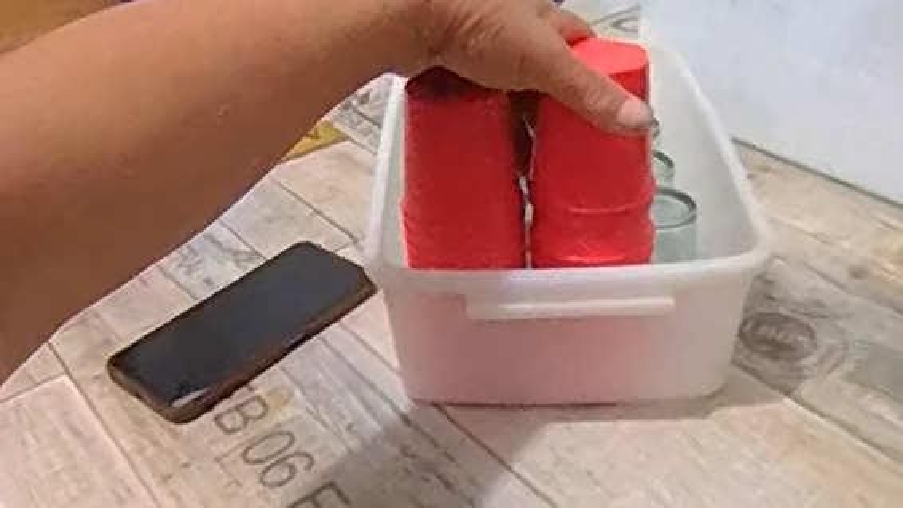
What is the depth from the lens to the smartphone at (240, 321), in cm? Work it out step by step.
Edges: (136, 397), (354, 262)
True size parallel to the image plane ~ 16.3 cm
Apparent size = sqrt((354 - 136)**2 + (397 - 262)**2) = 256 px
Focal length ~ 890 px
Distance from the camera = focal length * true size / apparent size = 890 * 16.3 / 256 = 56.7 cm
